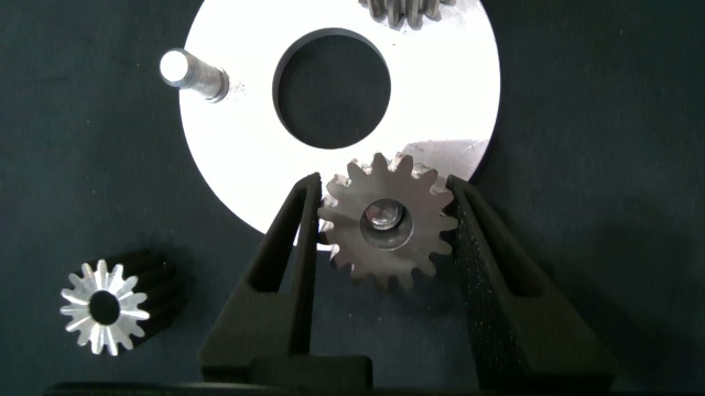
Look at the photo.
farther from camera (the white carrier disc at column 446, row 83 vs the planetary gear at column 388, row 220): the white carrier disc
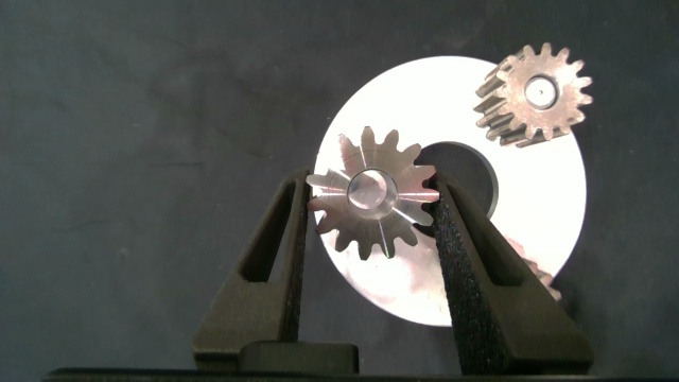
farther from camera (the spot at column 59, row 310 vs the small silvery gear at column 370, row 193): the spot at column 59, row 310
